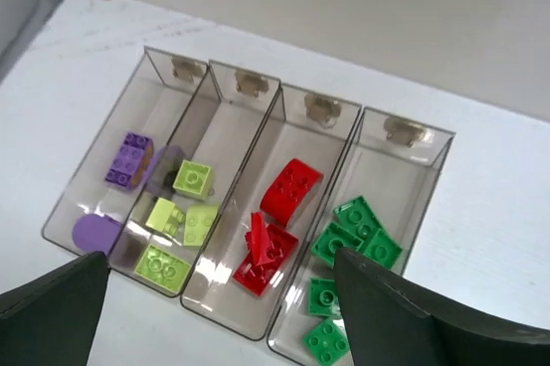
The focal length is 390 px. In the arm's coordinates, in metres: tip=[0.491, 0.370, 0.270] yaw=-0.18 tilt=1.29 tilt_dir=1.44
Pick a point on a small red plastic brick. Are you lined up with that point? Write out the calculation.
Small red plastic brick: at (296, 179)
Going straight down, the gripper lands at: (270, 325)
Error right in the image: about 0.033 m
Error up in the image: about 0.126 m
Image right, in the arm's axes = (cos(yaw), sin(yaw)) = (cos(-0.18), sin(-0.18)) = (0.984, -0.179)
Image up, in the arm's axes = (-sin(yaw), cos(yaw)) = (0.179, 0.984)
Move = error right * image right + error up * image up = 0.033 * (0.984, -0.179) + 0.126 * (0.179, 0.984) = (0.055, 0.118) m
Goal = tip + move = (0.491, 0.370) + (0.055, 0.118) = (0.546, 0.488) m
Distance to move = sqrt(0.055^2 + 0.118^2) = 0.130 m
Lined up (within 0.02 m)? 0.130 >= 0.02, so no
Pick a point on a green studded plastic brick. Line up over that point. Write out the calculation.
Green studded plastic brick: at (327, 343)
Going straight down, the gripper lands at: (270, 325)
Error right in the image: about 0.048 m
Error up in the image: about -0.017 m
Image right, in the arm's axes = (cos(yaw), sin(yaw)) = (cos(-0.18), sin(-0.18)) = (0.984, -0.179)
Image up, in the arm's axes = (-sin(yaw), cos(yaw)) = (0.179, 0.984)
Move = error right * image right + error up * image up = 0.048 * (0.984, -0.179) + (-0.017) * (0.179, 0.984) = (0.044, -0.025) m
Goal = tip + move = (0.491, 0.370) + (0.044, -0.025) = (0.535, 0.345) m
Distance to move = sqrt(0.044^2 + (-0.025)^2) = 0.051 m
Lined up to begin with (within 0.02 m)? 0.051 >= 0.02, so no
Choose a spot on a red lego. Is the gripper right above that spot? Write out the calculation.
Red lego: at (255, 277)
Going straight down, the gripper lands at: (270, 325)
Error right in the image: about -0.010 m
Error up in the image: about 0.040 m
Image right, in the arm's axes = (cos(yaw), sin(yaw)) = (cos(-0.18), sin(-0.18)) = (0.984, -0.179)
Image up, in the arm's axes = (-sin(yaw), cos(yaw)) = (0.179, 0.984)
Move = error right * image right + error up * image up = -0.010 * (0.984, -0.179) + 0.040 * (0.179, 0.984) = (-0.003, 0.041) m
Goal = tip + move = (0.491, 0.370) + (-0.003, 0.041) = (0.488, 0.411) m
Distance to move = sqrt((-0.003)^2 + 0.041^2) = 0.041 m
Lined up (within 0.02 m)? 0.041 >= 0.02, so no
